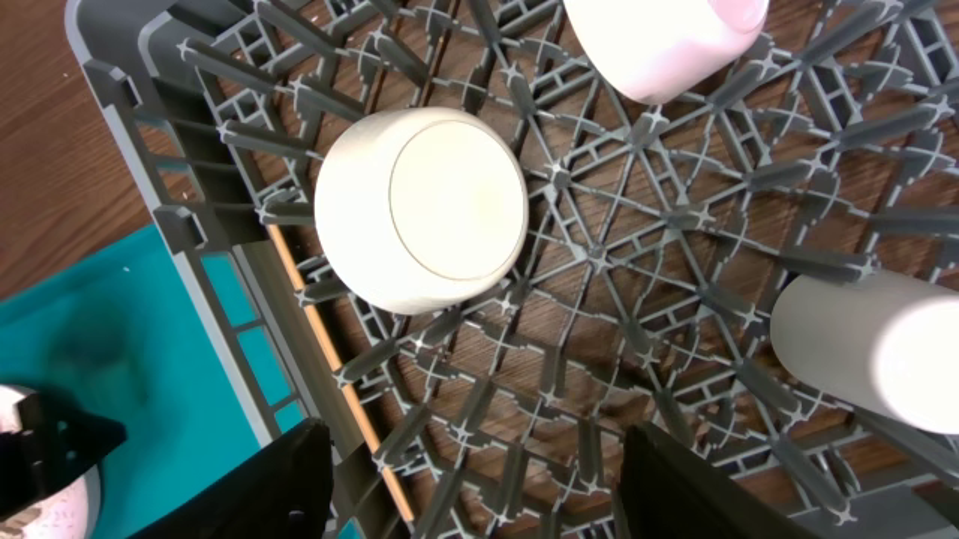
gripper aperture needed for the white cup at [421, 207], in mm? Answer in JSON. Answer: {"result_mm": 112}
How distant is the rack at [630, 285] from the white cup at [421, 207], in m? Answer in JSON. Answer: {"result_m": 0.159}
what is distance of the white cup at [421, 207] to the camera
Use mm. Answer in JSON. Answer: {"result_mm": 233}
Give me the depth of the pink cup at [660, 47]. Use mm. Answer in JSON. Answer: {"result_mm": 213}
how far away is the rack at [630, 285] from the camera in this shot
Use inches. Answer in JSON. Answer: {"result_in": 12.5}
